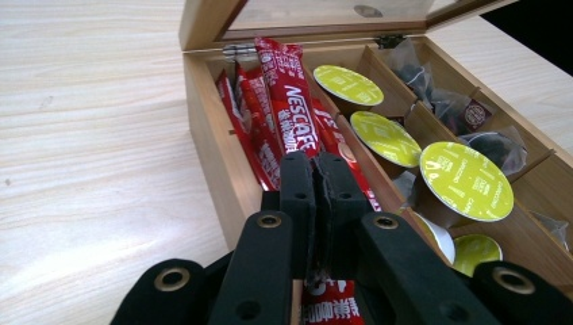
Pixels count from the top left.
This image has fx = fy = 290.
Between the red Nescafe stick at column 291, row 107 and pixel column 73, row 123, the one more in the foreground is the red Nescafe stick at column 291, row 107.
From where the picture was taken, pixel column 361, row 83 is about 21.5 cm away.
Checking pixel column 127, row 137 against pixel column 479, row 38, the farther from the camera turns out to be pixel column 479, row 38.
